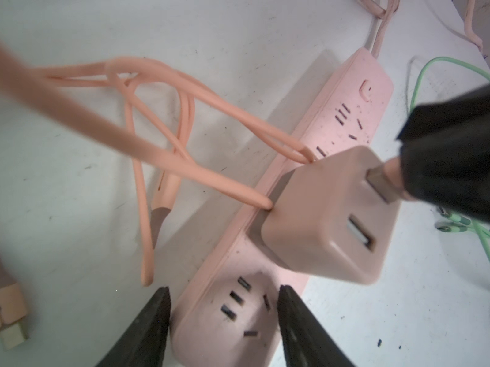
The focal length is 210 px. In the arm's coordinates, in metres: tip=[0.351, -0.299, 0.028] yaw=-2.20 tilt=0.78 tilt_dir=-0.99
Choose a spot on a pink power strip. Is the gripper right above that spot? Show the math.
Pink power strip: at (225, 331)
Spot straight below the gripper: (225, 297)
Error right in the picture ~ -0.002 m
Error up in the picture ~ -0.010 m
Picture right, in the arm's axes = (cos(yaw), sin(yaw)) = (cos(-2.20), sin(-2.20)) = (-0.589, -0.808)
Picture up, in the arm's axes = (-sin(yaw), cos(yaw)) = (0.808, -0.589)
Move = error right * picture right + error up * picture up = -0.002 * (-0.589, -0.808) + (-0.010) * (0.808, -0.589) = (-0.007, 0.008) m
Target = tip + move = (0.351, -0.299) + (-0.007, 0.008) = (0.344, -0.291) m
Distance to move = sqrt((-0.007)**2 + 0.008**2) = 0.011 m
Lined up (within 0.02 m)? 0.011 < 0.02, so yes
